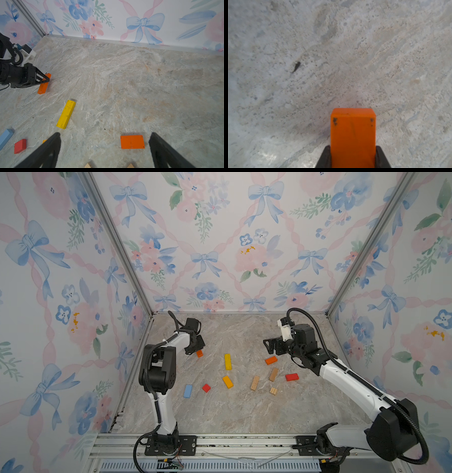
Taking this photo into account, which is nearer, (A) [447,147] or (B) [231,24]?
(B) [231,24]

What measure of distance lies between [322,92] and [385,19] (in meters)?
0.077

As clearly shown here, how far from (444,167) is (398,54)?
12.5cm

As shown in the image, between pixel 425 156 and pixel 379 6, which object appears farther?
pixel 425 156

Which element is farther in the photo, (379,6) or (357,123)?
(379,6)

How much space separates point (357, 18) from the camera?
0.102 metres

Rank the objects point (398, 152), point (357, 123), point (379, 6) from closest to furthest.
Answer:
point (357, 123), point (379, 6), point (398, 152)

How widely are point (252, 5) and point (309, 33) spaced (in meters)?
0.041

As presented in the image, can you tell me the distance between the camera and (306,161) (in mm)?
114

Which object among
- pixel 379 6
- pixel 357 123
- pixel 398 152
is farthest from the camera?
pixel 398 152

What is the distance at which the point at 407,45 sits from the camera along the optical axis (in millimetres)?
110

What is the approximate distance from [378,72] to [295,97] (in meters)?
0.070

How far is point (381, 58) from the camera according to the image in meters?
0.109

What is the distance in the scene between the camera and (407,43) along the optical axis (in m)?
0.110

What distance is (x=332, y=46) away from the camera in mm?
103

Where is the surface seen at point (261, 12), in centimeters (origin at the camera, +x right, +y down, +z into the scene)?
(-5.4, -4.7, 9.6)

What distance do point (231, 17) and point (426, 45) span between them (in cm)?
15.4

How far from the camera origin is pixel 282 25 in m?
0.098

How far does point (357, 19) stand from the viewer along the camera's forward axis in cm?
10.3

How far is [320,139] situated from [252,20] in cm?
9.7

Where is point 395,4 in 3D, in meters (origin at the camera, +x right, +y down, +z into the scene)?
(0.047, -0.063, 0.104)

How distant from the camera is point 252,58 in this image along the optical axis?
0.325ft

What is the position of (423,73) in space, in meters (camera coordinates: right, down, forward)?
(0.078, -0.009, 0.115)
